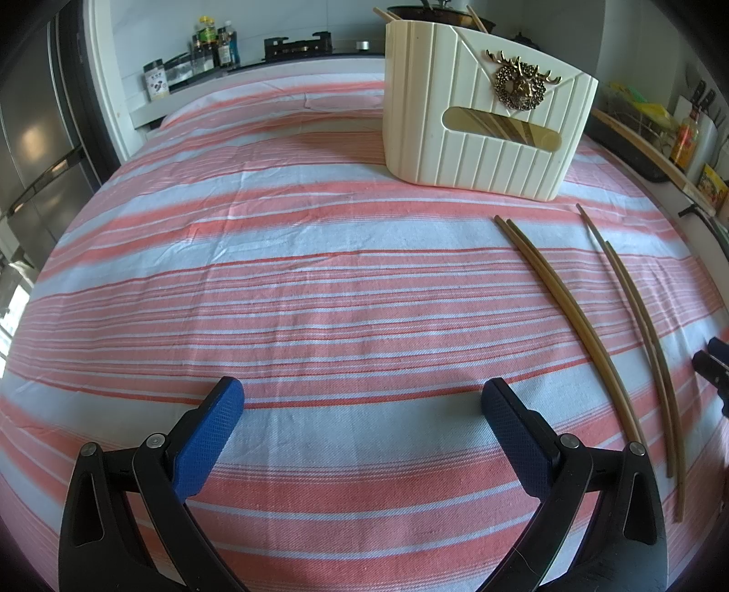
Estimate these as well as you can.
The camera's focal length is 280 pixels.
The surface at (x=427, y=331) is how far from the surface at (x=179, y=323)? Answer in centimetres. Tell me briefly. ~12.7 centimetres
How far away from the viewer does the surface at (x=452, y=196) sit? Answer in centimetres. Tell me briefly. Looks like 18.8 centimetres.
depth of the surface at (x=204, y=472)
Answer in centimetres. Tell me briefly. About 6.7 centimetres.
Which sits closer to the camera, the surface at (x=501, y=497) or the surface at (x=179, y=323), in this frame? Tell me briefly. The nearer one is the surface at (x=501, y=497).
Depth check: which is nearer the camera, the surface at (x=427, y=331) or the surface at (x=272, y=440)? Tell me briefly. The surface at (x=272, y=440), it seems.
